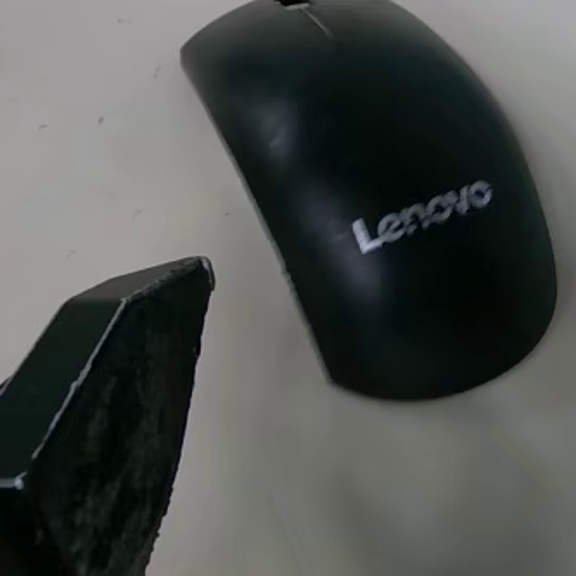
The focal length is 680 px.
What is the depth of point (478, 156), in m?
0.13
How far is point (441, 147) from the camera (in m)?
0.13
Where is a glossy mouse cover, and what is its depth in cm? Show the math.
Pixel: (377, 158)
Opposite edges: (272, 237), (506, 127)
Size in the image = sqrt((506 - 272)**2 + (237 - 127)**2) = 259 px
Real size ~ 5.3 cm
Depth = focal length * real size / size in the image = 680 * 5.3 / 259 = 13.9 cm
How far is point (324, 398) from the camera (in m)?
0.13
